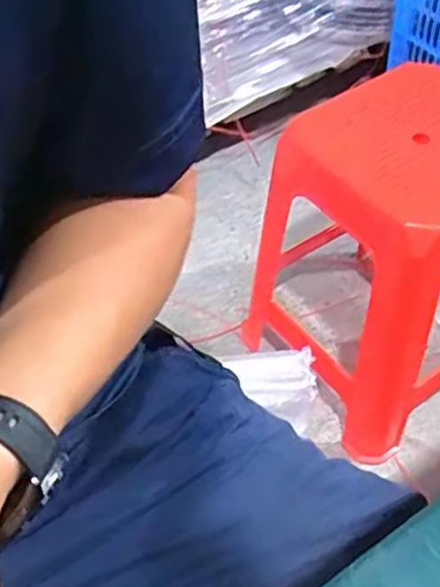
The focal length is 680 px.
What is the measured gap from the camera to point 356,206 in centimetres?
85.7

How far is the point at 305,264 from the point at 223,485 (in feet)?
3.196

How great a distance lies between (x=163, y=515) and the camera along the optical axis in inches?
15.49

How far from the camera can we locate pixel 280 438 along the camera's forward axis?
0.459 m

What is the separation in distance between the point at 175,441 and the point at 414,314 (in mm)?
518

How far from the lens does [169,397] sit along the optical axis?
446 millimetres

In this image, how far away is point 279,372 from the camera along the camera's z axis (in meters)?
0.637

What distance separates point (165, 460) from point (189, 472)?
1.7cm

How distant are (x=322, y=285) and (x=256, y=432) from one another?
34.41 inches

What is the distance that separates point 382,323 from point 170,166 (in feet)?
1.930

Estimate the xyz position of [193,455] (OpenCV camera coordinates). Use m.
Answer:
(-0.017, 0.102, 0.422)

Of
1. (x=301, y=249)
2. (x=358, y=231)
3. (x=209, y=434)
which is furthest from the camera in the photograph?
(x=301, y=249)

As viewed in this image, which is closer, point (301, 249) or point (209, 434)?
point (209, 434)

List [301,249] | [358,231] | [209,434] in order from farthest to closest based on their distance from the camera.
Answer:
[301,249] > [358,231] > [209,434]

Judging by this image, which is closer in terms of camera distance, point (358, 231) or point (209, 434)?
point (209, 434)

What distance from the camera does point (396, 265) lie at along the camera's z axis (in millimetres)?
820

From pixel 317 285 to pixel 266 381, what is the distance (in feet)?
2.270

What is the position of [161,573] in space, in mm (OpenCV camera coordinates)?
(-34, 161, 377)

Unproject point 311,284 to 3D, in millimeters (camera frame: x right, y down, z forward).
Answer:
(177, -15, 1300)

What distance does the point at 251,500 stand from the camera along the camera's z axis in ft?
1.342

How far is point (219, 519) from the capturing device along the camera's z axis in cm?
39.5

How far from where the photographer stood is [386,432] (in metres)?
1.002
